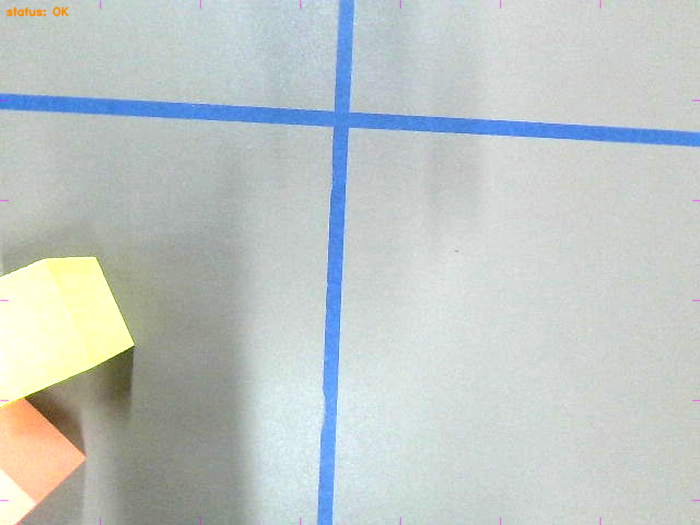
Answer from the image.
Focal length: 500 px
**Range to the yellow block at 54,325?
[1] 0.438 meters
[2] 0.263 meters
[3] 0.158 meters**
2

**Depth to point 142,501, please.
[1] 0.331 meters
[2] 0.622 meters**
1

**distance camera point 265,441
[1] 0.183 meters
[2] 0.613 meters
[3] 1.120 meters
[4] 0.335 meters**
4

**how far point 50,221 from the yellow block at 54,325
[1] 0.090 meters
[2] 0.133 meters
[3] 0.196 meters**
1

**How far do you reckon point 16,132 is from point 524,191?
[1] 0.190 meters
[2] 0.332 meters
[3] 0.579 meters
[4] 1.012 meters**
2

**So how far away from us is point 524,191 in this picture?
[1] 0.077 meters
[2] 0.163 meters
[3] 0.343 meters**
3

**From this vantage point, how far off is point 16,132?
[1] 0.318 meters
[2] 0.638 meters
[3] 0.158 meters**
1

